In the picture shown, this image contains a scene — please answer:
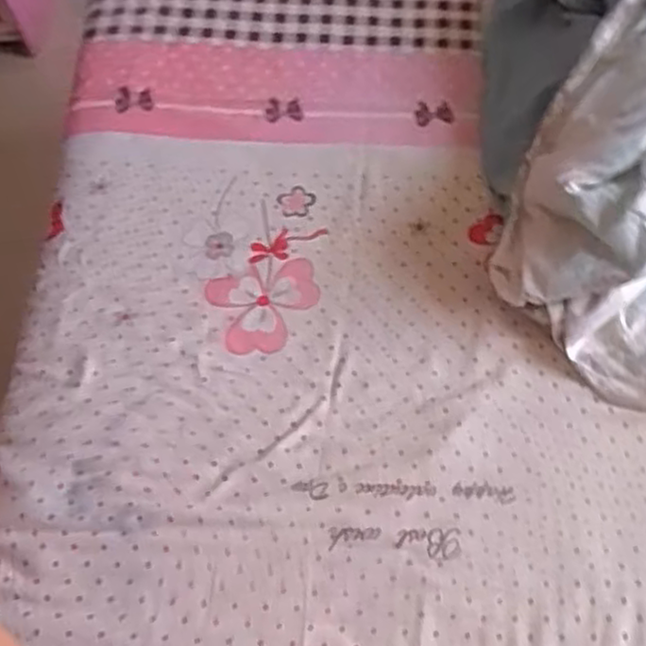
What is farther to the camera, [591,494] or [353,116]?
[353,116]

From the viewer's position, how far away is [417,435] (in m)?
0.707

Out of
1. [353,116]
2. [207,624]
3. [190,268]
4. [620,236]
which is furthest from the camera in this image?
[353,116]

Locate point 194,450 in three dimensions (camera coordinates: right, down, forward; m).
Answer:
(-0.123, 0.129, 0.719)

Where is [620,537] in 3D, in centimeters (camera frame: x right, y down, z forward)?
(28.1, 20.3, 63.5)

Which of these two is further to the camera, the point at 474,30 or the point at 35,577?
the point at 474,30

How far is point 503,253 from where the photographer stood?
0.777m

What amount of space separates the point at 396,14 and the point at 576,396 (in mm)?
612

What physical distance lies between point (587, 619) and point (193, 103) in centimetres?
76.6

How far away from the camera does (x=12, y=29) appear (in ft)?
6.284

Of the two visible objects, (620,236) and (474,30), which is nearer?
(620,236)

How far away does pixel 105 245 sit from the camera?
872 mm

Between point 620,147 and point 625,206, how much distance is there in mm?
82

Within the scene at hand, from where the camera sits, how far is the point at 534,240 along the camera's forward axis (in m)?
0.750

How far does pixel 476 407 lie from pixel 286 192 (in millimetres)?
360

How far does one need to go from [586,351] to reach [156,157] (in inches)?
22.09

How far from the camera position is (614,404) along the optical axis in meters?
0.711

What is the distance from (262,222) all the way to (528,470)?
0.425m

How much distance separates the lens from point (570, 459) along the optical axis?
0.684m

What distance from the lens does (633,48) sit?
0.829 m

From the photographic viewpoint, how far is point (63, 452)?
72.9cm

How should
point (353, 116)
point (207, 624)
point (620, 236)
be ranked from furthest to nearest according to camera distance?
1. point (353, 116)
2. point (620, 236)
3. point (207, 624)

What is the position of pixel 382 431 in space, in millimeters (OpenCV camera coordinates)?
(61, 111, 716)
